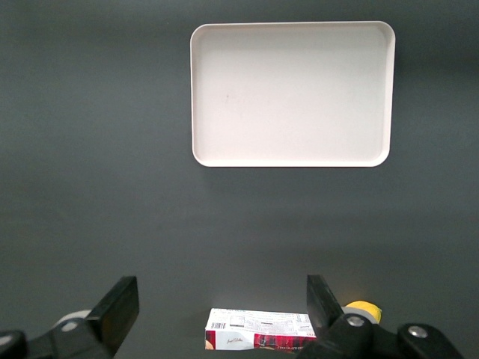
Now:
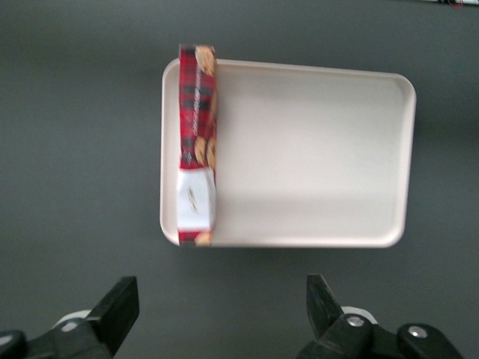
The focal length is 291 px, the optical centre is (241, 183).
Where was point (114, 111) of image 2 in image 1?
[158, 69]
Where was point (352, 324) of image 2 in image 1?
on the gripper
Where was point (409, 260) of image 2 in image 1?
[397, 180]
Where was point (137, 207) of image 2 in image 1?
[175, 140]
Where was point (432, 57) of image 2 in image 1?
[411, 2]
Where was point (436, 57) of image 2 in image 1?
[415, 2]
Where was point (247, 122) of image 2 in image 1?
[255, 70]
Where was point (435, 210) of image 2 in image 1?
[420, 135]
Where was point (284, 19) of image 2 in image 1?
out of view
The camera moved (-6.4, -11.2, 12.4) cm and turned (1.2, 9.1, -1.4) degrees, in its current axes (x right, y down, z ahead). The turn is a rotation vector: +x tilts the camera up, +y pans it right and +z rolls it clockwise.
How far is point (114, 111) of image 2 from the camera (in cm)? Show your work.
Same point in image 1: (158, 69)
Lens distortion: small
Without the rotation = (158, 69) rotated by (-1.2, -9.1, 1.4) degrees = (109, 67)
Shift in y = 67 - 111 = -44 px
Pixels from centre = 67 - 183 = -116 px
Depth = (focal length * move down - pixels from centre * move ahead) / shift = (291 * (-11.2) - (-116) * 12.4) / (-44) = (-3259.2 - (-1438.4)) / (-44) = -1820.8 / (-44) = 41.4 cm
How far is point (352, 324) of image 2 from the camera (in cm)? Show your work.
Same point in image 1: it moves with the camera, so can't triangulate
Depth: about 10.1 cm
